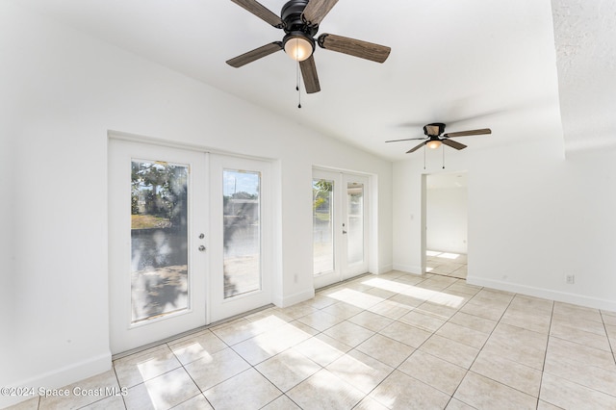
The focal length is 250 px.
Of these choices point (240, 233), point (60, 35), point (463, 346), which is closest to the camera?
point (60, 35)

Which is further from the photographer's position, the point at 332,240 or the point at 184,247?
the point at 332,240

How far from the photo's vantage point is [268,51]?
173 centimetres

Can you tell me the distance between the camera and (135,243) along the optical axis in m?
2.61

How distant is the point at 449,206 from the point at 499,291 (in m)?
4.22

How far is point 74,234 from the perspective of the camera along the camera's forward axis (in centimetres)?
216

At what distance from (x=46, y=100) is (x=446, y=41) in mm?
3204

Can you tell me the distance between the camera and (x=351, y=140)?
445 cm

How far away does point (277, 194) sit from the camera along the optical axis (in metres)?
3.70

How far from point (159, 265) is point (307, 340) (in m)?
1.81

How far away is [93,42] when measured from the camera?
225 centimetres

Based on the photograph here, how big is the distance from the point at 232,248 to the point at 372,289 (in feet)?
8.41

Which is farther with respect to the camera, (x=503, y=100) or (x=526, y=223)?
(x=526, y=223)

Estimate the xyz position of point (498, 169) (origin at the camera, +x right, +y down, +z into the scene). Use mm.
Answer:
(3359, -621, 4480)

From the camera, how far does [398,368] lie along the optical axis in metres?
2.29

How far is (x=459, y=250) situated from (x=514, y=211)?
12.9 feet

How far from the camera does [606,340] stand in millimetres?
2775

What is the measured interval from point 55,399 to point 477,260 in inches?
228

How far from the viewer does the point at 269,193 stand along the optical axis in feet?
12.2

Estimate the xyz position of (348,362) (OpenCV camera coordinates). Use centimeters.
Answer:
(38, 148, 238)

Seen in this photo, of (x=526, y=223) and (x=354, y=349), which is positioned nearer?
(x=354, y=349)

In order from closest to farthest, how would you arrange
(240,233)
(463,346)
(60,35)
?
(60,35) → (463,346) → (240,233)

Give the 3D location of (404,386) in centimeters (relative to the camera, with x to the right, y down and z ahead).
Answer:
(79, 147, 206)
